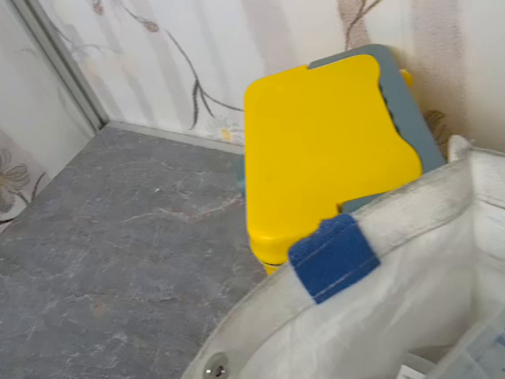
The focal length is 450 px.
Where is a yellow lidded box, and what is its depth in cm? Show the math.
Location: (323, 144)
Opposite edges: (245, 188), (410, 84)
Apparent span = sqrt((410 - 245)^2 + (188 - 84)^2) = 195 px
Real span: about 17.0 cm
Depth = focal length * real span / apparent span = 450 * 17.0 / 195 = 39.2 cm
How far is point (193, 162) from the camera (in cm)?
69.9
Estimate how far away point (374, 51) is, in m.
0.447
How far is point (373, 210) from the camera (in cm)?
22.2
